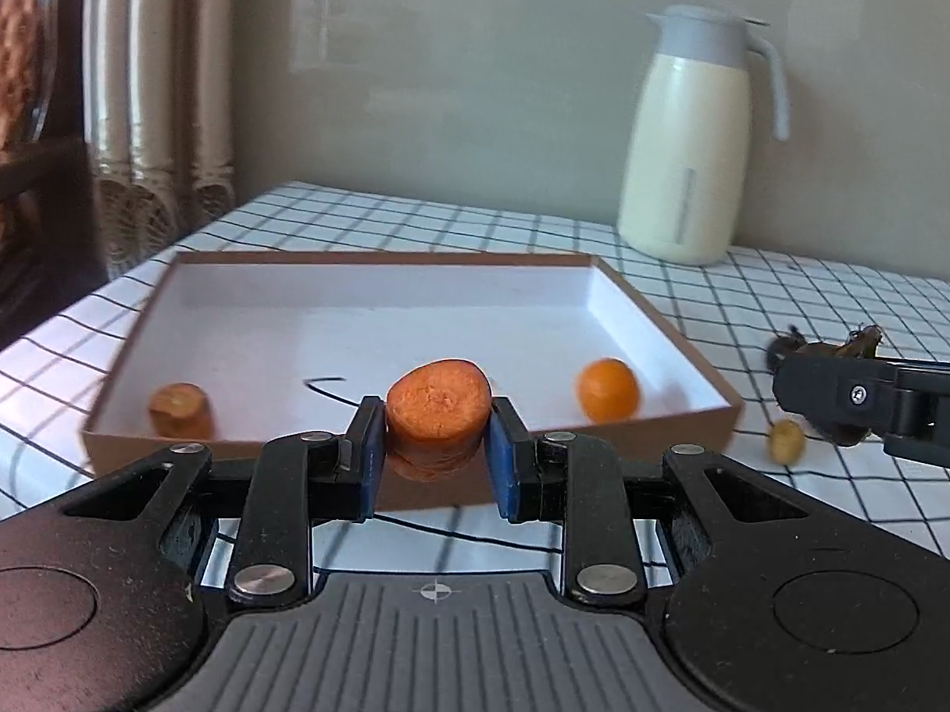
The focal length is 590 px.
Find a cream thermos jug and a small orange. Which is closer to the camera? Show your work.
Cream thermos jug: pixel (691, 134), depth ≈ 54.0 cm
Small orange: pixel (608, 392), depth ≈ 30.9 cm
Depths: 30.9 < 54.0
Closer to the camera: small orange
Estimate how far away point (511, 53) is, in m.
0.67
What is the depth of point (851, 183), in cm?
61.3
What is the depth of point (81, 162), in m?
0.70
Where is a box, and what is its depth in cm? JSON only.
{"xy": [265, 332], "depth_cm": 39.8}
